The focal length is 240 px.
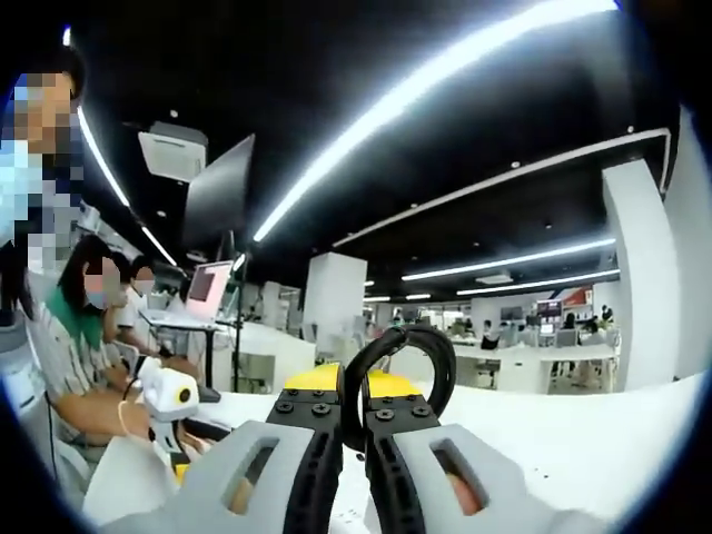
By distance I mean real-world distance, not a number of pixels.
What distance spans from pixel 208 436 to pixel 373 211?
3.671 metres

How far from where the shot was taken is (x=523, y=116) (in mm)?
1445

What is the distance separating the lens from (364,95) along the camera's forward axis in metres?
1.671

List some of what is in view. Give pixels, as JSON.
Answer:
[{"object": "looped black cable", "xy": [392, 367]}]

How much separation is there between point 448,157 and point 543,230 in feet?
7.930

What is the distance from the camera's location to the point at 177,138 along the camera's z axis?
171.1cm

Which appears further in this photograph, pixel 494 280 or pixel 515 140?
pixel 494 280

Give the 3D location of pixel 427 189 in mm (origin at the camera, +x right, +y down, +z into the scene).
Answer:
(984, -1024, 2941)

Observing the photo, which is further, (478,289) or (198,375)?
(478,289)

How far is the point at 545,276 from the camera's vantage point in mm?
4111

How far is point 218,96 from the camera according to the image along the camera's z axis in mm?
1533

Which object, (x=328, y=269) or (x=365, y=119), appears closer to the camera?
(x=365, y=119)

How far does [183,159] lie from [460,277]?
571.0 cm

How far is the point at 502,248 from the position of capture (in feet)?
13.179

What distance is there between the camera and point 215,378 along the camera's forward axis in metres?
1.549

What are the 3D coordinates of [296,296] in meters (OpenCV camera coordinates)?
(-1.416, 0.749, 5.587)

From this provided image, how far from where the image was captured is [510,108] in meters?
1.431

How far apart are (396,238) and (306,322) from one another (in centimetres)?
259.3
